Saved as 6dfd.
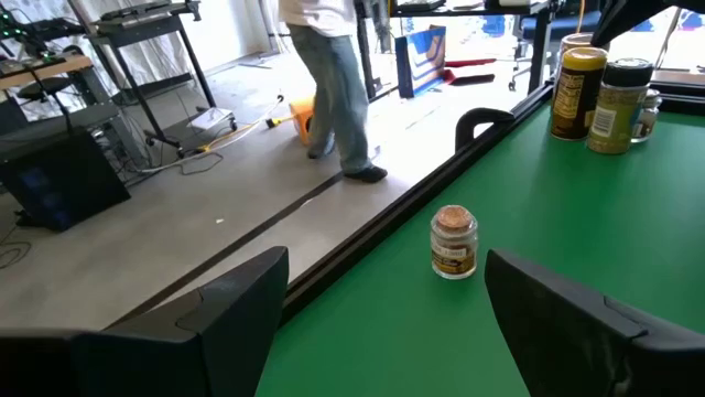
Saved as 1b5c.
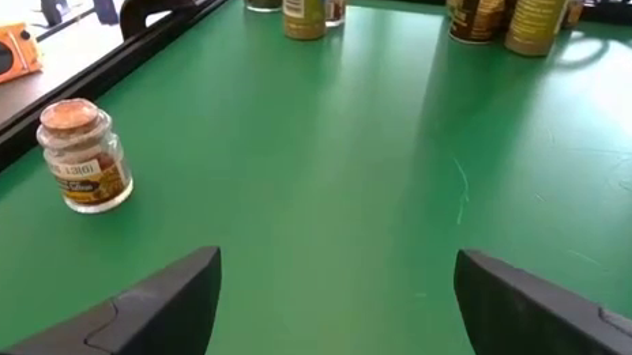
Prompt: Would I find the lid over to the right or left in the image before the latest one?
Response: right

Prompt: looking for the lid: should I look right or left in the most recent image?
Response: left

